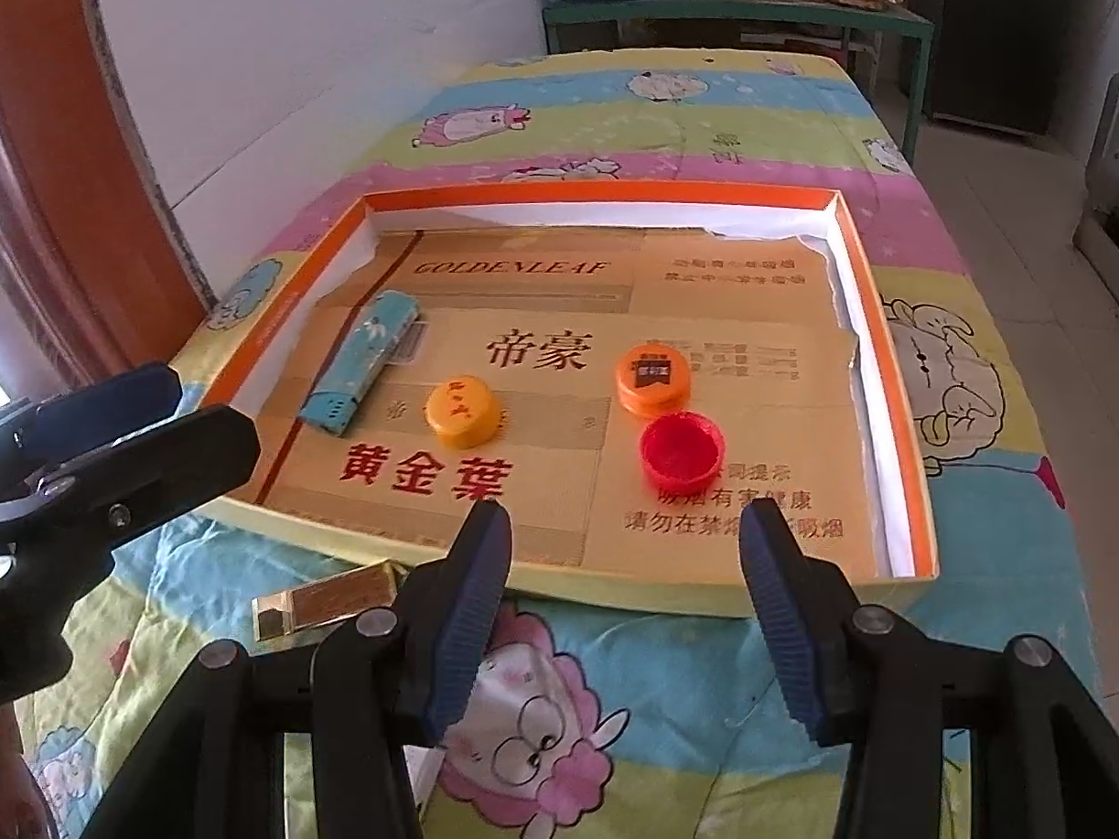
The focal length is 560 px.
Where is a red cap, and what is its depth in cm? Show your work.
Location: (683, 447)
Edge pixels: (640, 453), (724, 453)
Size in pixels = 724 - 640 = 84 px
Real size: about 3.1 cm
Depth = focal length * real size / size in pixels = 560 * 3.1 / 84 = 20.7 cm
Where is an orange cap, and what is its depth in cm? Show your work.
Location: (652, 377)
Edge pixels: (617, 380), (690, 380)
Size in pixels = 690 - 617 = 73 px
Real size: about 2.9 cm
Depth = focal length * real size / size in pixels = 560 * 2.9 / 73 = 22.2 cm
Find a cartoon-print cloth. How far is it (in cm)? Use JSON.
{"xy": [632, 766], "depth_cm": 13.5}
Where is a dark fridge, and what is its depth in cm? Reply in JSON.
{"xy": [983, 14], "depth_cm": 142.1}
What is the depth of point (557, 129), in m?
0.459
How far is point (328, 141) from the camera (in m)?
0.436
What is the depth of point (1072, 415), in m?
0.816
